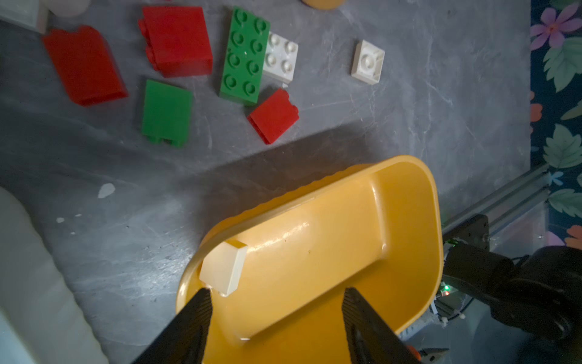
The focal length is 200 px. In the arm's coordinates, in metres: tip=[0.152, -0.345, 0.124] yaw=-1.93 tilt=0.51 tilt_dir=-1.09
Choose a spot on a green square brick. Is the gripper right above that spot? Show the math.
Green square brick: pixel (168, 100)
Where the gripper would land: (244, 239)
Offset right in the picture ~ -0.053 m
Offset up in the picture ~ 0.105 m
Picture right, in the arm's axes = (cos(yaw), sin(yaw)) = (cos(-1.93), sin(-1.93)) = (-0.352, -0.936)
Picture up, in the arm's axes = (-sin(yaw), cos(yaw)) = (0.936, -0.352)
Move = offset right * picture right + offset up * picture up = -0.053 * (-0.352, -0.936) + 0.105 * (0.936, -0.352) = (0.117, 0.013) m
Target = tip + move = (0.152, -0.345) + (0.117, 0.013) = (0.269, -0.332) m
Length of the move = sqrt(0.117**2 + 0.013**2) = 0.118 m
Lined up (within 0.02 m)? 0.118 >= 0.02, so no
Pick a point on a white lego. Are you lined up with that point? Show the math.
White lego: pixel (368, 58)
Where the gripper would land: (244, 239)
Offset right in the picture ~ 0.139 m
Offset up in the picture ~ 0.163 m
Picture right, in the arm's axes = (cos(yaw), sin(yaw)) = (cos(-1.93), sin(-1.93)) = (-0.352, -0.936)
Picture up, in the arm's axes = (-sin(yaw), cos(yaw)) = (0.936, -0.352)
Move = offset right * picture right + offset up * picture up = 0.139 * (-0.352, -0.936) + 0.163 * (0.936, -0.352) = (0.104, -0.187) m
Target = tip + move = (0.152, -0.345) + (0.104, -0.187) = (0.256, -0.532) m
Length of the move = sqrt(0.104**2 + (-0.187)**2) = 0.214 m
Lined up (within 0.02 m)? 0.214 >= 0.02, so no
